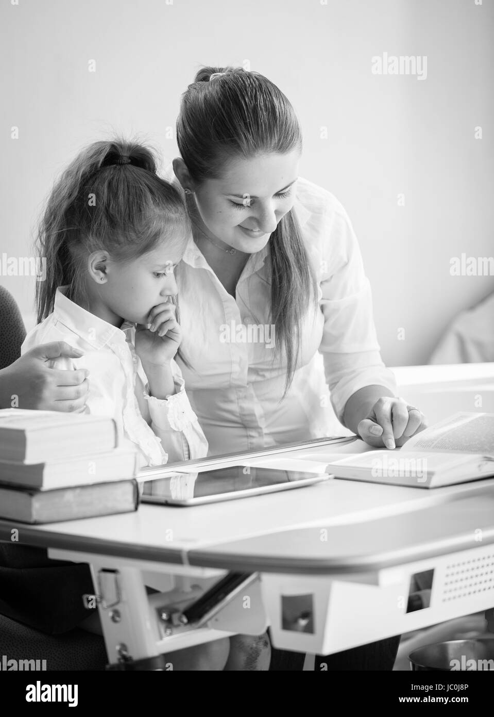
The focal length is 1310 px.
The estimated distance from the spot at pixel [211, 185] to the woman seen at [275, 291] is 0.21 m.
The young girl seen at [121, 311] appears at a camera distance of 1.72 m.
The woman's white blouse seen at [249, 338] sits 1.91 m from the camera.
Of the two, the spot at pixel [170, 500] and the woman seen at [275, 291], the farther is the woman seen at [275, 291].
